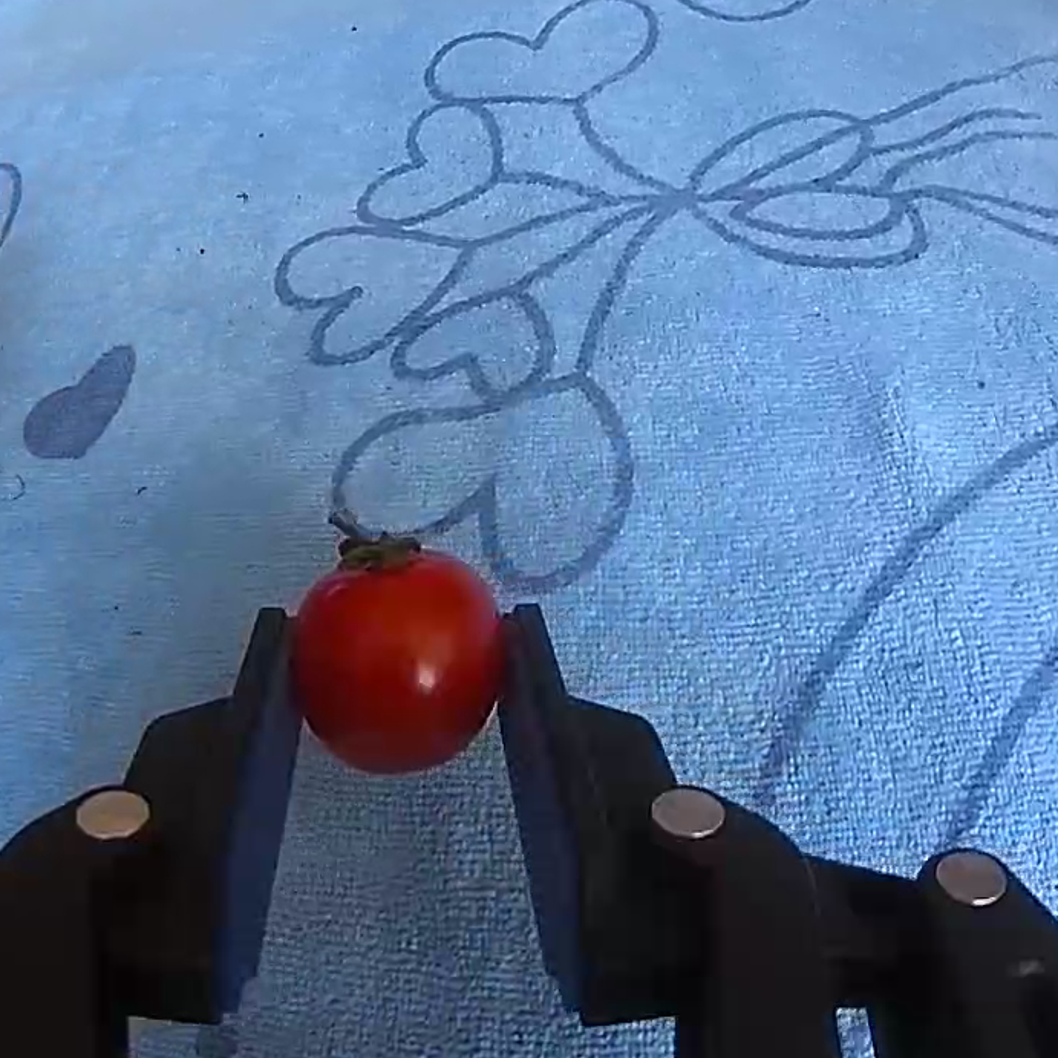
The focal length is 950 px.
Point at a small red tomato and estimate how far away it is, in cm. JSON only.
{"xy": [394, 653], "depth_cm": 10.7}
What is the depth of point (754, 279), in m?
0.198
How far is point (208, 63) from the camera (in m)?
0.342
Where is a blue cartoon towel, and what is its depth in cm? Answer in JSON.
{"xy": [989, 369], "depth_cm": 16.3}
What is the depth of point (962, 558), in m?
0.140
